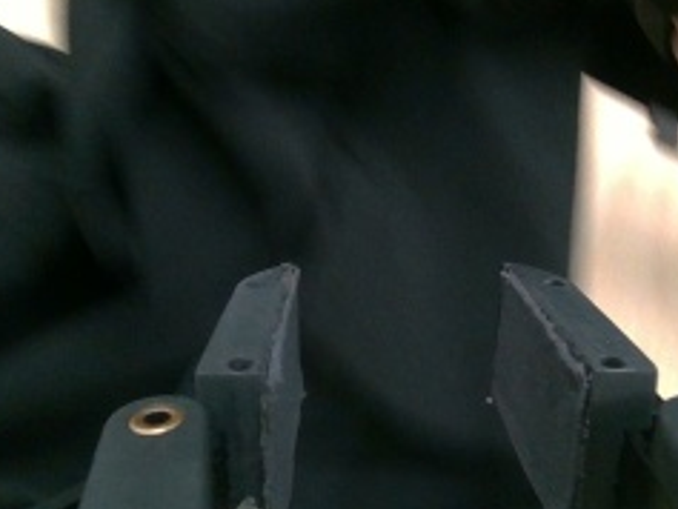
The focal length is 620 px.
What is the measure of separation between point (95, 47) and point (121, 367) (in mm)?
94

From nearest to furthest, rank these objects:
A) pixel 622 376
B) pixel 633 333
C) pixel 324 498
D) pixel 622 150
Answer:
pixel 622 376 < pixel 324 498 < pixel 633 333 < pixel 622 150

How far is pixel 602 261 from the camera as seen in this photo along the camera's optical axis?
30.3 centimetres

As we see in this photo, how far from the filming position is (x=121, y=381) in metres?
0.183

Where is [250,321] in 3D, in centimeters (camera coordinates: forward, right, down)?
(8.3, -1.2, 0.9)

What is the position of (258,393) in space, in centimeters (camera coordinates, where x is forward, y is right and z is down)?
(7.1, -0.9, 1.6)

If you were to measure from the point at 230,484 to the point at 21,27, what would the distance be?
1.005 feet

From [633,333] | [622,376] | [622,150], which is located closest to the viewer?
[622,376]

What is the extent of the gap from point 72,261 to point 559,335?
0.157m

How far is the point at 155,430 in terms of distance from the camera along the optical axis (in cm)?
6.6

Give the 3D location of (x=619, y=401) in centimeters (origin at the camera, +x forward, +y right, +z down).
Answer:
(7.1, 3.2, 1.7)

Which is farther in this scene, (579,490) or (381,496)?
(381,496)

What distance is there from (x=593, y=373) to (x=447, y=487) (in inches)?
4.84

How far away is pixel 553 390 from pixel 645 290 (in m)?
0.247

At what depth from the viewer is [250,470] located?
7.2 centimetres

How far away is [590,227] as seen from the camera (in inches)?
12.56

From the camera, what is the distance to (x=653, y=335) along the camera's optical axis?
0.905 ft

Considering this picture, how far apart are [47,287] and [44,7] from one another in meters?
0.203

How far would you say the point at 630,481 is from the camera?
7.1cm

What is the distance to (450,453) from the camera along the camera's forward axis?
0.182m

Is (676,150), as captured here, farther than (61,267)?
Yes

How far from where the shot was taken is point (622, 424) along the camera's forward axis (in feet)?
0.234

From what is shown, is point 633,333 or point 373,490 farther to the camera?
point 633,333
